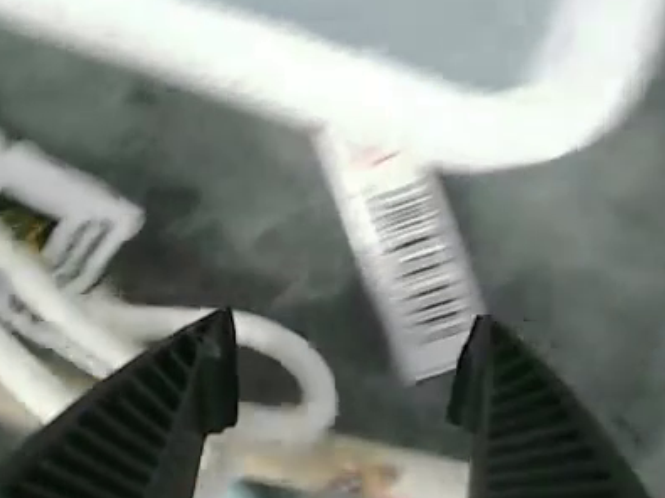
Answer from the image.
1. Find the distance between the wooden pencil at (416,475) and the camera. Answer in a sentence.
The camera's distance to the wooden pencil at (416,475) comes out to 152 millimetres.
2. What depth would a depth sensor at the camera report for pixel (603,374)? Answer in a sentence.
The distance between the lens and pixel (603,374) is 155 millimetres.
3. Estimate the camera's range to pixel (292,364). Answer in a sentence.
Pixel (292,364) has a depth from the camera of 149 millimetres.
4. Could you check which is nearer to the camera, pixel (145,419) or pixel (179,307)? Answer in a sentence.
Measured from the camera, the closer of pixel (145,419) and pixel (179,307) is pixel (145,419).
